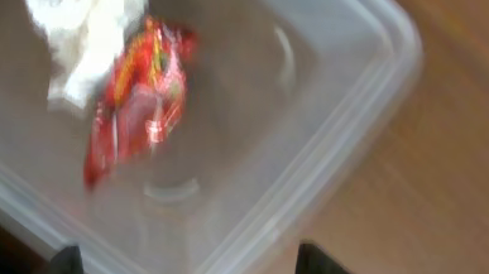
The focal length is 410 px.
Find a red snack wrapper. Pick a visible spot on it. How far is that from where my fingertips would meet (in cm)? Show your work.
Where the fingertips would meet: at (189, 264), depth ~ 9.5 cm
Red snack wrapper: at (139, 106), depth ~ 24.1 cm
Ahead = object depth - fingertip depth = 24.1 - 9.5 = 14.6 cm
Right of the fingertips ~ -3.1 cm
Down from the fingertips ~ -4.1 cm
Distance = sqrt(ahead**2 + right**2 + down**2) = sqrt(14.6**2 + (-3.1)**2 + (-4.1)**2) = 15.5 cm
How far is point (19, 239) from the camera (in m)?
0.280
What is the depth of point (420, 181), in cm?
27.8
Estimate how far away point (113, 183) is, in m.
0.277
